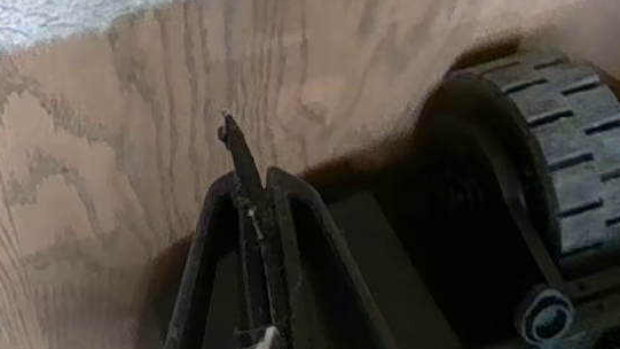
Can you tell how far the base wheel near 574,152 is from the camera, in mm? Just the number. 392
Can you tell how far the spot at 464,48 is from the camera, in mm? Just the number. 447
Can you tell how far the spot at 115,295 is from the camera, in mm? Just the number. 561
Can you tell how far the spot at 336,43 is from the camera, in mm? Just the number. 394
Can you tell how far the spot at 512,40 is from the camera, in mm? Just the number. 459
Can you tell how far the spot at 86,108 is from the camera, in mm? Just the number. 363
